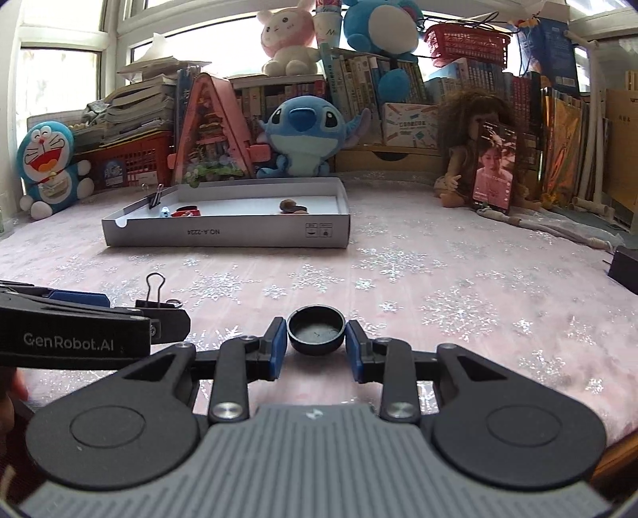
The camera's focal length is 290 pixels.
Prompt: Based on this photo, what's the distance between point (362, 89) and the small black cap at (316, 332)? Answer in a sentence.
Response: That's roughly 63.0 cm.

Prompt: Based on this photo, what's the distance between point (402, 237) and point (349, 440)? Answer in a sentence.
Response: That's roughly 30.7 cm.

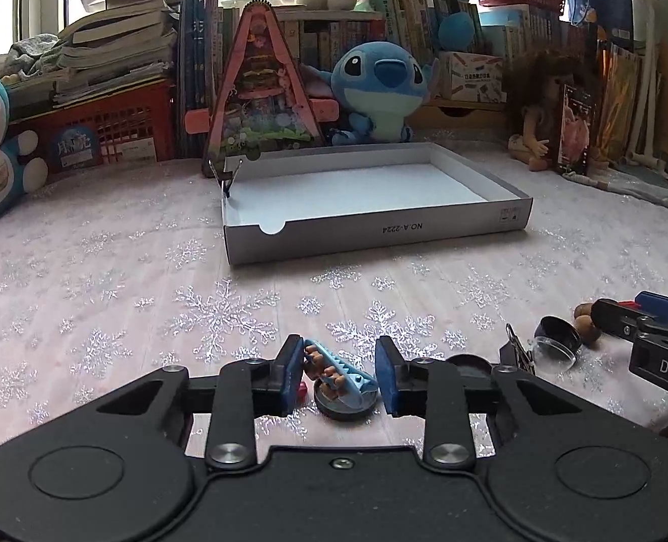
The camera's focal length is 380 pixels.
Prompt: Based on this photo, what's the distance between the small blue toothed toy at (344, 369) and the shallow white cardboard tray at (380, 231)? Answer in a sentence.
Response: That's roughly 18.6 cm.

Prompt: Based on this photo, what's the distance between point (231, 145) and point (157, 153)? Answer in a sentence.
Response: That's roughly 15.5 cm.

